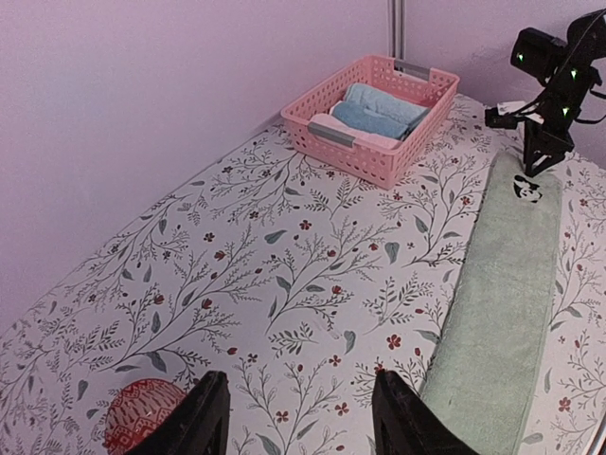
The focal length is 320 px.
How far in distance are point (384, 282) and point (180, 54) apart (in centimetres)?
43.0

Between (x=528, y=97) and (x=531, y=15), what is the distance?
18.3 centimetres

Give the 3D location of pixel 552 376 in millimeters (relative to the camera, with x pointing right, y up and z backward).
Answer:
(290, -176, -262)

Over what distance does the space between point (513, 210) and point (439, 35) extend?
477 millimetres

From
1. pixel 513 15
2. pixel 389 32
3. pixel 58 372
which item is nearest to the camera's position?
pixel 58 372

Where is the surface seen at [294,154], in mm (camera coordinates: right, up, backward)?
(-8, 118, -553)

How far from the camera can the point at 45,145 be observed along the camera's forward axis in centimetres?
33.8

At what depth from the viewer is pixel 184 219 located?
492 mm

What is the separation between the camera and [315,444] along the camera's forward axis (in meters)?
0.27

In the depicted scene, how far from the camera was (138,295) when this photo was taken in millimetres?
413

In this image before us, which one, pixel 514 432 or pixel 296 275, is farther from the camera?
pixel 296 275

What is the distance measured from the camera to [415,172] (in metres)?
0.49

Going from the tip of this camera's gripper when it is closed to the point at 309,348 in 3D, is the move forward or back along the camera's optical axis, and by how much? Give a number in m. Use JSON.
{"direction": "forward", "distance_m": 0.248}

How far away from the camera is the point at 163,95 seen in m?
0.43

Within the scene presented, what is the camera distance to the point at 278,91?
58.5 cm

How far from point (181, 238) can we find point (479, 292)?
422mm

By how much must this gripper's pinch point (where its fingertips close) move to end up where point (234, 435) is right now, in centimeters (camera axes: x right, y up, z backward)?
(-6.9, -17.2, -19.2)

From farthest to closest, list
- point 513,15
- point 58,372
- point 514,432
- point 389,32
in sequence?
point 389,32
point 513,15
point 58,372
point 514,432

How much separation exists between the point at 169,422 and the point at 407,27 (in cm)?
86.8

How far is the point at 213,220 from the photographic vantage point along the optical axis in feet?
1.58

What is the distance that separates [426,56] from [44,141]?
812 mm

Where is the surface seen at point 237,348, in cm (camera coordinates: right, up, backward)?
(-7.2, -14.5, -35.1)

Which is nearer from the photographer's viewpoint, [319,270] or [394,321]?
[394,321]

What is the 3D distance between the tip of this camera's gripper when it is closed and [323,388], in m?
0.25

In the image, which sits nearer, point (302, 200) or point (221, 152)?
point (302, 200)

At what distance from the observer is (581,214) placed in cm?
38.7

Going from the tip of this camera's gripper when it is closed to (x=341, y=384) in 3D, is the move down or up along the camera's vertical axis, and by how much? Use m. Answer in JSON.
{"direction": "down", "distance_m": 0.118}
